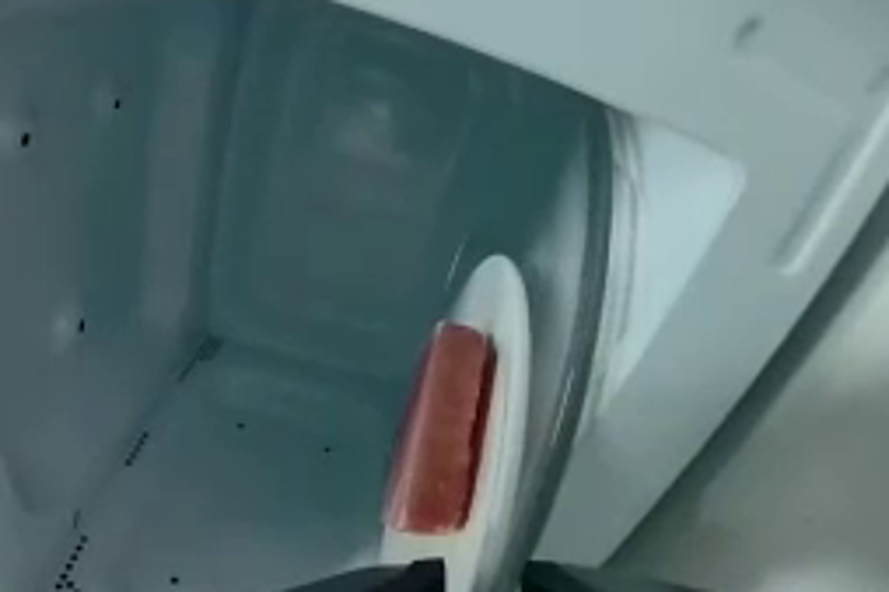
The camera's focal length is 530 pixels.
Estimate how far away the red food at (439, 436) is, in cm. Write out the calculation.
Actual size ≈ 6.0 cm
Endpoints: (421, 535), (460, 328)
Apparent size = √((460 − 421)² + (535 − 328)²) = 211 px
Depth = focal length × actual size / apparent size = 530 × 6.0 / 211 = 15.1 cm
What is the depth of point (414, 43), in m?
0.274
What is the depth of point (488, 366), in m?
0.154
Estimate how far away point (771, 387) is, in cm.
12.4
